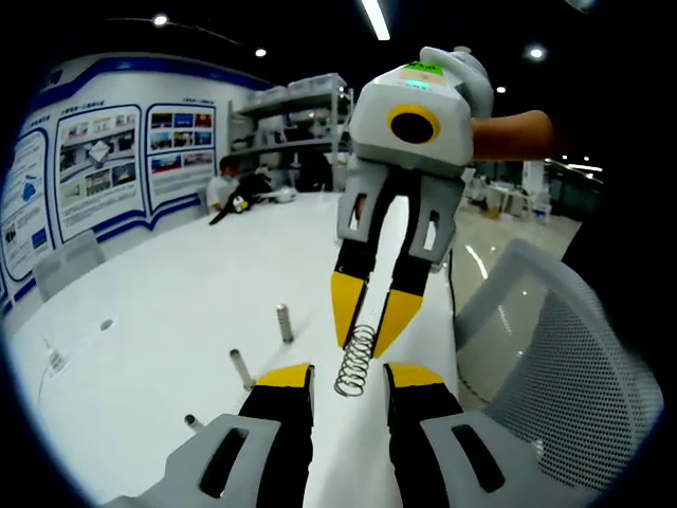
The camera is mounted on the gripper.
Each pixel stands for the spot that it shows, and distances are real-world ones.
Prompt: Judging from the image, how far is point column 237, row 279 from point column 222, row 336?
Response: 17.7 cm

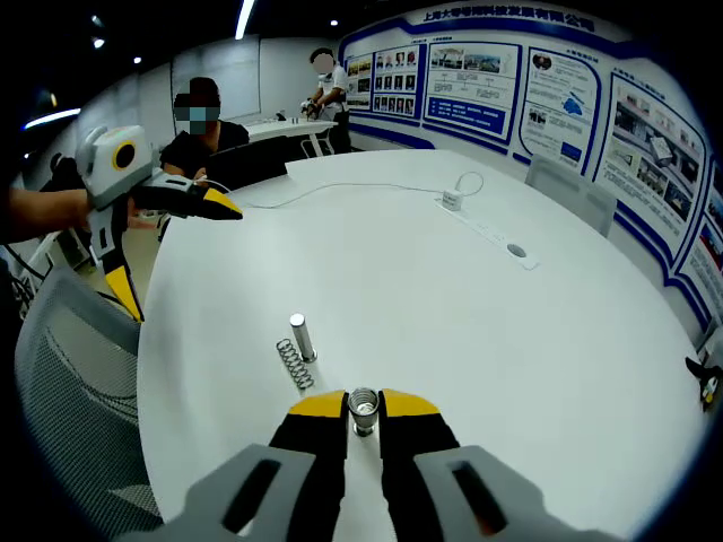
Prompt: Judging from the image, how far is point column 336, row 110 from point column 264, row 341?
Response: 263.0 cm

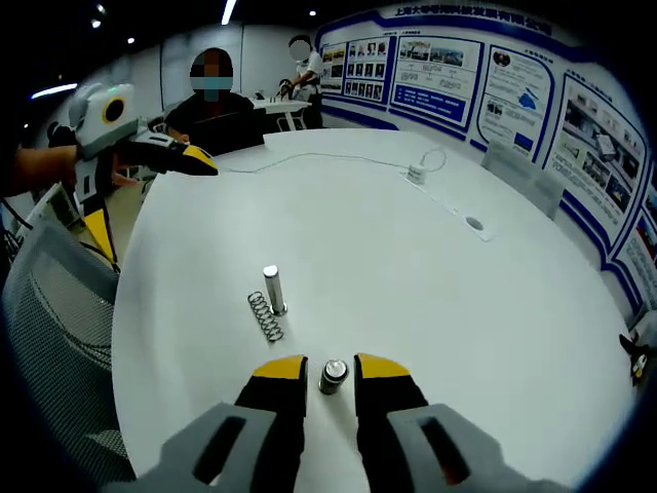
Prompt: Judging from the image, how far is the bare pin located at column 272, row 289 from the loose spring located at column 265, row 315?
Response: 3.8 cm

